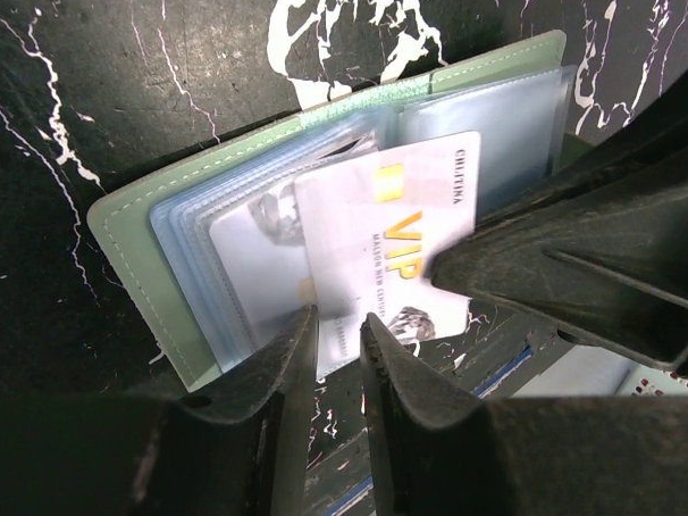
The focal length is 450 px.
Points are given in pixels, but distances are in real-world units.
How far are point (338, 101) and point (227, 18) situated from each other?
0.037 metres

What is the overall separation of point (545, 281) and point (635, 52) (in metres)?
0.146

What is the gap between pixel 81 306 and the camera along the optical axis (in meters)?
0.112

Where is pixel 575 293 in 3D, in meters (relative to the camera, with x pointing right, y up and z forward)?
(0.074, -0.011, 0.142)

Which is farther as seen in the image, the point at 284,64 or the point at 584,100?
the point at 584,100

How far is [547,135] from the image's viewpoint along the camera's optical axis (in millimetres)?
155

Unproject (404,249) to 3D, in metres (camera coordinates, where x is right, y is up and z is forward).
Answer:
(0.020, 0.003, 0.144)

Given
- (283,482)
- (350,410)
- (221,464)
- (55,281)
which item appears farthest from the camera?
(350,410)

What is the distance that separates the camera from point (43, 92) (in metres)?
0.085

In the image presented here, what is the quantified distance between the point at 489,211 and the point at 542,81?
0.142 ft

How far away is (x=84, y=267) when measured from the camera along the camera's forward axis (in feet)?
0.352

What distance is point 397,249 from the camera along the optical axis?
5.64 inches

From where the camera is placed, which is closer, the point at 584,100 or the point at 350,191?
the point at 350,191

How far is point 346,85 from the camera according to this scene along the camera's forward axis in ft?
0.411

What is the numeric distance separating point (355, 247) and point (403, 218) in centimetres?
1.7

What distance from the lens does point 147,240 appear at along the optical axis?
10.6 cm

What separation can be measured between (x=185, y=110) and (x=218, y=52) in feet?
0.049

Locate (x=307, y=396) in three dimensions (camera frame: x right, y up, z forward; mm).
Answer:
(-10, -39, 124)

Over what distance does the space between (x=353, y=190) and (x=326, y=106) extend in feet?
0.079

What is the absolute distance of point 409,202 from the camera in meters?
0.134

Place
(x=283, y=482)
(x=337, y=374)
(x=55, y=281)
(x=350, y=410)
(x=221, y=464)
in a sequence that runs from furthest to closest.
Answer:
(x=350, y=410) → (x=337, y=374) → (x=55, y=281) → (x=283, y=482) → (x=221, y=464)

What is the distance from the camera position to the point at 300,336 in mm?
113

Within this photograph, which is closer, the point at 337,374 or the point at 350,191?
the point at 350,191
